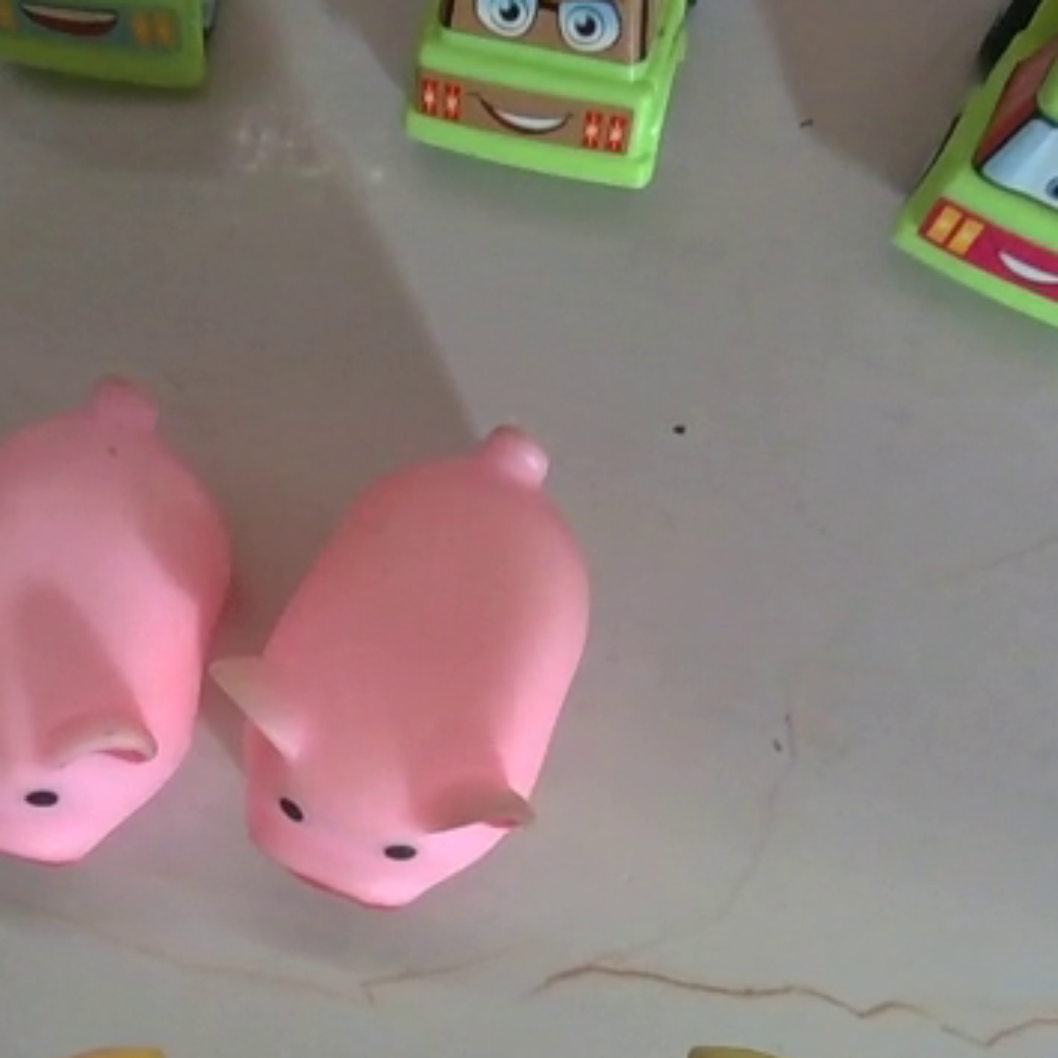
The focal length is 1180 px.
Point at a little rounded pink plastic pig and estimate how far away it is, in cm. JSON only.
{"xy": [401, 697], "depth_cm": 11.1}
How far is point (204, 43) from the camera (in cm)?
14.3
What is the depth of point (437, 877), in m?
0.12
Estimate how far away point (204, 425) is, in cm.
14.1
